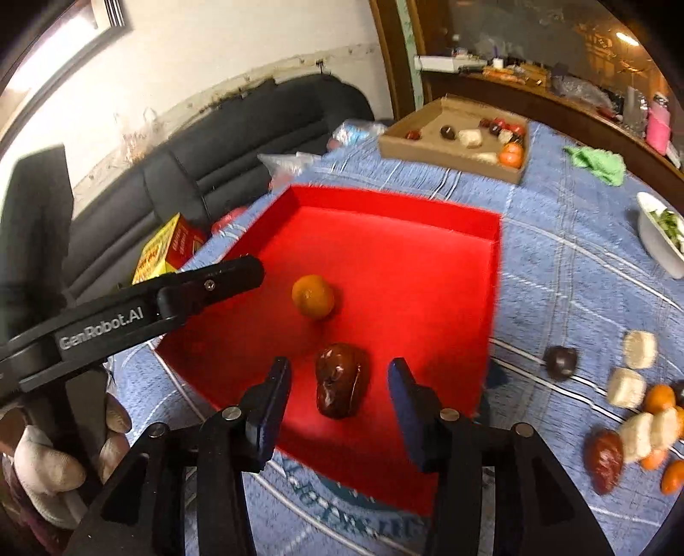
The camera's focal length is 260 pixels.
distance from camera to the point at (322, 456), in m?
0.143 meters
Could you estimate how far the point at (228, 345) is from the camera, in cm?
21.2 centimeters
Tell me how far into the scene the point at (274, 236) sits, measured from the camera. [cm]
28.5 centimeters
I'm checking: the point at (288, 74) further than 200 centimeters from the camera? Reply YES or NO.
NO
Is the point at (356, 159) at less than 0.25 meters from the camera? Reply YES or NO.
NO
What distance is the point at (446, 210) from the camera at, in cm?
21.9 centimeters
